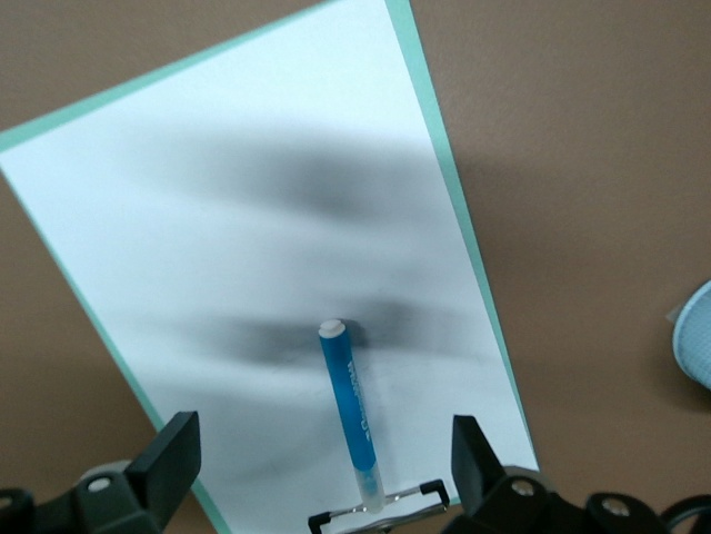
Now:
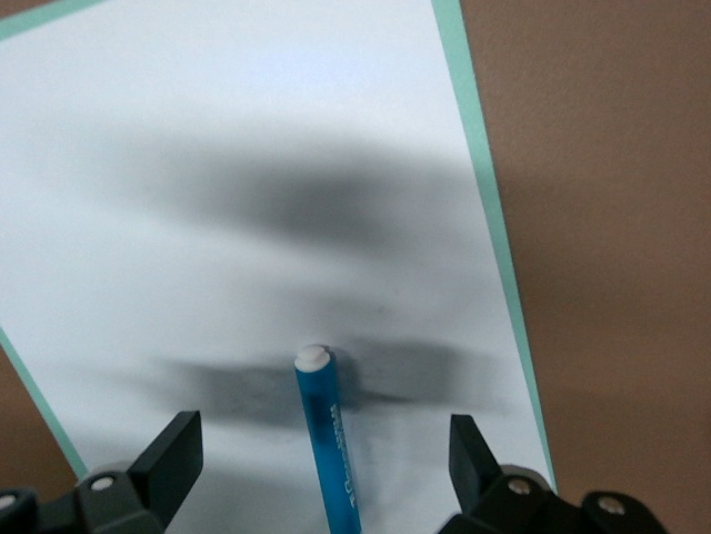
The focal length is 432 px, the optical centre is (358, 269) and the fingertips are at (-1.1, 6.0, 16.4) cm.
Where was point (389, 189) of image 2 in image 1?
[374, 176]
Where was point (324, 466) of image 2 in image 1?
[344, 408]
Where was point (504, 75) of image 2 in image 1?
[458, 87]
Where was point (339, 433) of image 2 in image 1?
[355, 384]
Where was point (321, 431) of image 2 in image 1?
[340, 376]
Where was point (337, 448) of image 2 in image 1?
[354, 395]
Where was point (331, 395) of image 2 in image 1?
[347, 354]
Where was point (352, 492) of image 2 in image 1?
[367, 428]
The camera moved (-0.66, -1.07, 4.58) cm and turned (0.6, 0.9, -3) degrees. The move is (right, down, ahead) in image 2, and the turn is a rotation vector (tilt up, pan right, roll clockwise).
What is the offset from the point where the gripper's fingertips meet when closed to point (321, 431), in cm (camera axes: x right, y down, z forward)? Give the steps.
Match in image 1: (340, 376)
Lens distortion: small
Without the rotation = (340, 376) rotated by (-0.6, -0.9, 3) degrees = (327, 380)
Shift in y = 380 - 431 = -51 px
Pixels from centre = 380 - 269 = 111 px
Depth = (focal length * move down - pixels from centre * move ahead) / shift = (432 * (-1.07) - 111 * 4.58) / (-51) = (-462.24 - 508.38) / (-51) = -970.62 / (-51) = 19.0 cm
Right of the camera = (x - centre x) * depth / focal length = (321 - 358) * 19.0 / 432 = -1.6 cm
Down from the camera = (y - centre y) * depth / focal length = (431 - 269) * 19.0 / 432 = 7.1 cm
From the fingertips = (right, down, depth) - fingertips = (-1.6, 7.1, 19.0) - (-1.1, 6.0, 16.4) = (-0.5, 1.1, 2.6) cm
Is that point where the fingertips would close? no
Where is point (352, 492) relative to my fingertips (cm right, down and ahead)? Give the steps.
Match in image 1: (367, 428)
Lens distortion: small
Without the rotation = (367, 428) rotated by (-0.6, -0.9, 3) degrees = (352, 433)
Shift in y = 433 - 492 = -59 px
Pixels from centre = 433 - 269 = 164 px
Depth = (focal length * move down - pixels from centre * move ahead) / shift = (432 * (-1.07) - 164 * 4.58) / (-59) = (-462.24 - 751.12) / (-59) = -1213.36 / (-59) = 20.6 cm
Right of the camera = (x - centre x) * depth / focal length = (352 - 358) * 20.6 / 432 = -0.3 cm
Down from the camera = (y - centre y) * depth / focal length = (492 - 269) * 20.6 / 432 = 10.6 cm
From the fingertips = (right, down, depth) - fingertips = (-0.3, 10.6, 20.6) - (-1.1, 6.0, 16.4) = (0.8, 4.6, 4.2) cm
Is that point where the fingertips would close? no
